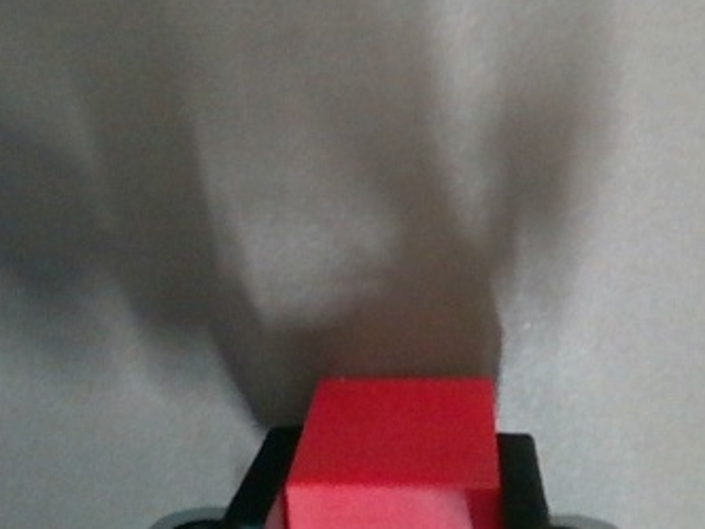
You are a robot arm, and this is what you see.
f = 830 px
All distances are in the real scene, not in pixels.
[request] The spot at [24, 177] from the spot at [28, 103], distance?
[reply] Close to 1.4 cm.
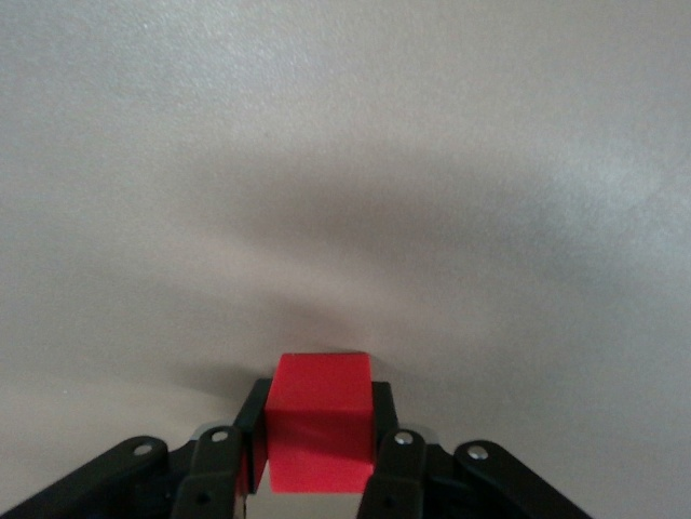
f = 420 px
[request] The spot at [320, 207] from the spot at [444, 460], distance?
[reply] Close to 8.9 cm.
